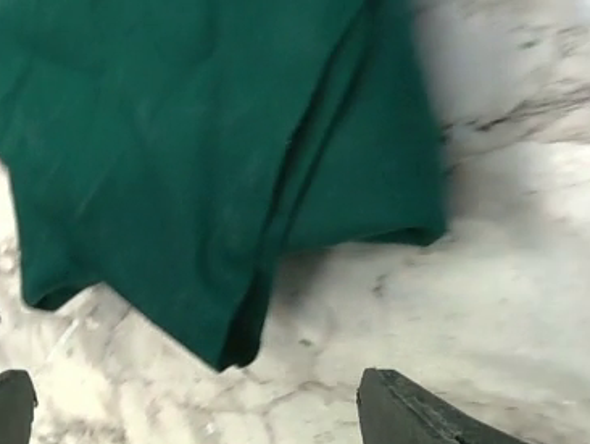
Q: What is the fingertip distance to the green cloth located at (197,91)? Give it in mm.
A: 132 millimetres.
